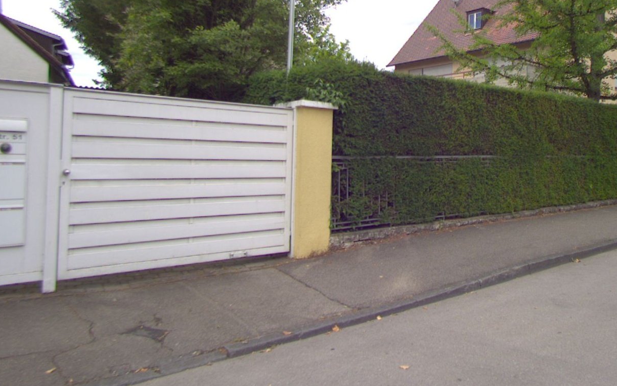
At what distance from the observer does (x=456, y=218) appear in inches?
331

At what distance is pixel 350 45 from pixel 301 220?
24509mm

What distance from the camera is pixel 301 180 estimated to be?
6698 mm

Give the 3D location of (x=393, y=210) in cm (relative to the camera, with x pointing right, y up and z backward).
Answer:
(129, -26, -765)

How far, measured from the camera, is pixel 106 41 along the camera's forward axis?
17140 mm

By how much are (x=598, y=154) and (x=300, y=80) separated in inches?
306

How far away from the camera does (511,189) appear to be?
924cm

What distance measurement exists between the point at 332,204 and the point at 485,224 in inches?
120

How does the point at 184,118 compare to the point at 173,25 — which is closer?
the point at 184,118

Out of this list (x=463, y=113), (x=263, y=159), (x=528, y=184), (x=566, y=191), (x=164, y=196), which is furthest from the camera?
(x=566, y=191)

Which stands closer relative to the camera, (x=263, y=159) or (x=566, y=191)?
(x=263, y=159)

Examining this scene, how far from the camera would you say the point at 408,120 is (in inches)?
297

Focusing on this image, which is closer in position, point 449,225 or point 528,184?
point 449,225

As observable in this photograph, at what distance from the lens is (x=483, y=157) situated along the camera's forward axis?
346 inches

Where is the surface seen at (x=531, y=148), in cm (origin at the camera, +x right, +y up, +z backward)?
(439, 82, -950)

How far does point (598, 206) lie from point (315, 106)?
25.0 ft

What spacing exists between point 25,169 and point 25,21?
27588 millimetres

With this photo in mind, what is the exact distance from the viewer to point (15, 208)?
511cm

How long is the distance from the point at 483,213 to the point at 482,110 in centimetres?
177

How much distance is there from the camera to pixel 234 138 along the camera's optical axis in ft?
20.6

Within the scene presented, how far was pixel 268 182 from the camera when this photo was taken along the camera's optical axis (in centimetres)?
657

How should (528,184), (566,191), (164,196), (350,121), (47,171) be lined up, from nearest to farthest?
1. (47,171)
2. (164,196)
3. (350,121)
4. (528,184)
5. (566,191)

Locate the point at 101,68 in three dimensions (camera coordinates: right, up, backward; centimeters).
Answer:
(-669, 395, -1727)
